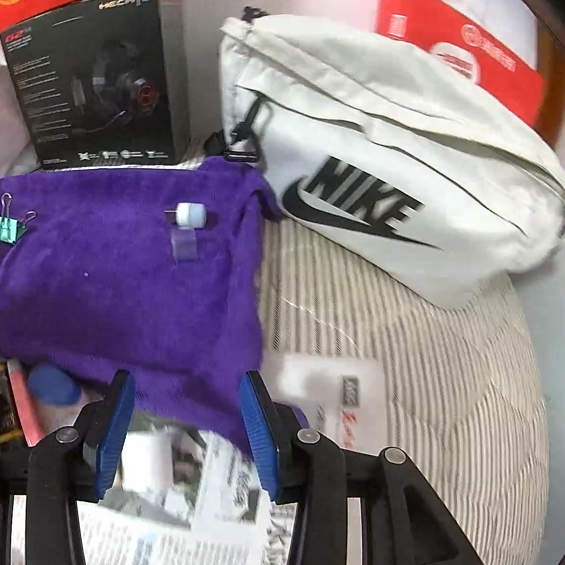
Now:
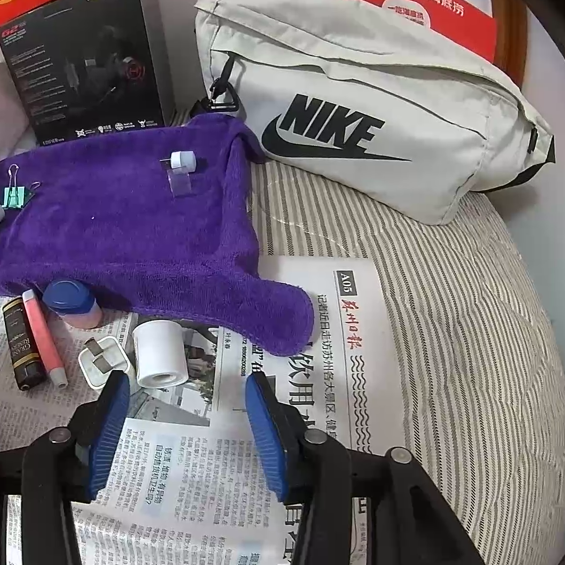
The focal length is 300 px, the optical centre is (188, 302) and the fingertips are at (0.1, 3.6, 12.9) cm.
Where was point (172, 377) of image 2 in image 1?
[157, 480]
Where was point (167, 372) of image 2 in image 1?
[153, 475]
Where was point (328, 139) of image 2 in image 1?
[356, 212]
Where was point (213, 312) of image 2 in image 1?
[206, 422]
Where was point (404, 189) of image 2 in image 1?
[428, 275]
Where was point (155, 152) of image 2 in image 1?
[161, 197]
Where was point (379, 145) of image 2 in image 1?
[412, 228]
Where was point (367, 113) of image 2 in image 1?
[404, 191]
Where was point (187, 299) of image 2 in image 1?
[180, 399]
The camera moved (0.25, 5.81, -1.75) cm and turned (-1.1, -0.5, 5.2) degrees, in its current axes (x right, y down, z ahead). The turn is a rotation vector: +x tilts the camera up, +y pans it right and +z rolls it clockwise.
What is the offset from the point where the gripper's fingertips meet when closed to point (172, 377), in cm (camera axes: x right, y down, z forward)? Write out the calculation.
Match in image 1: (157, 480)
Lens distortion: too large to triangulate
Depth ≈ 16.4 cm
Right of the camera = (x - centre x) · depth / focal length = (172 - 188) · 16.4 / 300 = -0.9 cm
Down from the camera = (y - centre y) · depth / focal length = (377 - 302) · 16.4 / 300 = 4.1 cm
Offset = (right, down, depth) - fingertips = (-0.9, 4.1, 16.4) - (0.1, 3.6, 12.9) = (-1.0, 0.5, 3.5) cm
Would the fingertips close on that exact spot? no
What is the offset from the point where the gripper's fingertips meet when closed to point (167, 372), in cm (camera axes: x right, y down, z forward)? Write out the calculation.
Match in image 1: (153, 475)
Lens distortion: too large to triangulate
Depth ≈ 15.2 cm
Right of the camera = (x - centre x) · depth / focal length = (167 - 188) · 15.2 / 300 = -1.1 cm
Down from the camera = (y - centre y) · depth / focal length = (372 - 302) · 15.2 / 300 = 3.5 cm
Offset = (right, down, depth) - fingertips = (-1.1, 3.5, 15.2) - (0.1, 3.6, 12.9) = (-1.2, -0.1, 2.3) cm
Would the fingertips close on that exact spot? no
